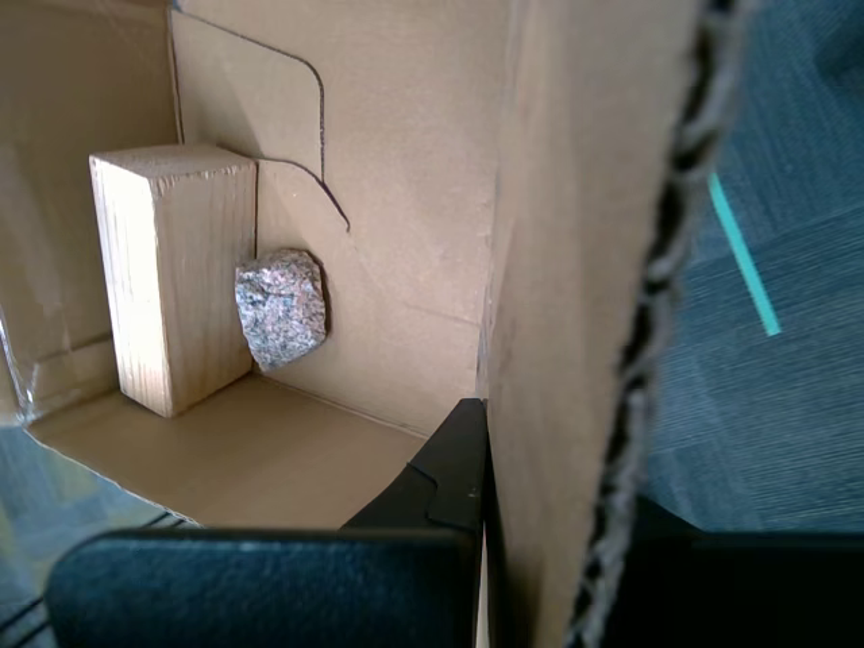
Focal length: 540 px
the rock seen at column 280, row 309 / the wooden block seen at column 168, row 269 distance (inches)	2.0
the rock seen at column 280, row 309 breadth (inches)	1.6
